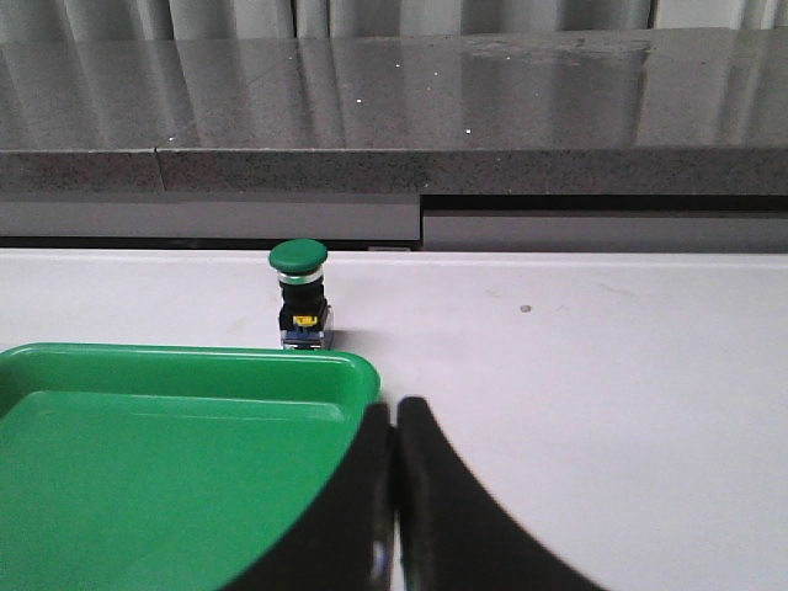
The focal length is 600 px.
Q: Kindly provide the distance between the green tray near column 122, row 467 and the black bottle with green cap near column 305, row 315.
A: approximately 13.6 cm
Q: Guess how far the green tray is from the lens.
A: approximately 34.0 cm
